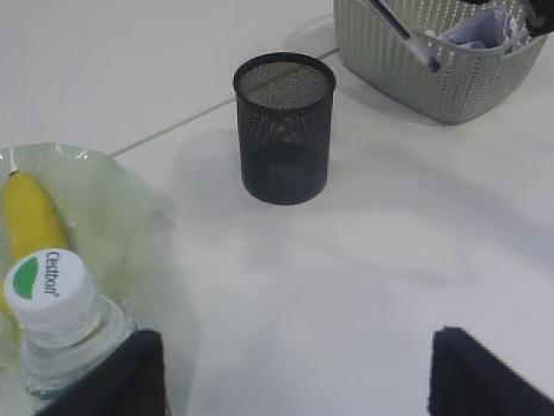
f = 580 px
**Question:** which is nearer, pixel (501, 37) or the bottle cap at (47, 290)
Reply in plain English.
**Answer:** The bottle cap at (47, 290) is closest.

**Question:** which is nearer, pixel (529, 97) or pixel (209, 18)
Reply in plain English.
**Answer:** Pixel (529, 97) is closest.

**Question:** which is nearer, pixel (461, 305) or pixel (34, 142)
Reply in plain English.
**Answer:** Pixel (461, 305) is closest.

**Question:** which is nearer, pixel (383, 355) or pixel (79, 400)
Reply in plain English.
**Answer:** Pixel (79, 400) is closest.

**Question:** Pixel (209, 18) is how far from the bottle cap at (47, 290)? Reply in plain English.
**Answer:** 604 millimeters or so.

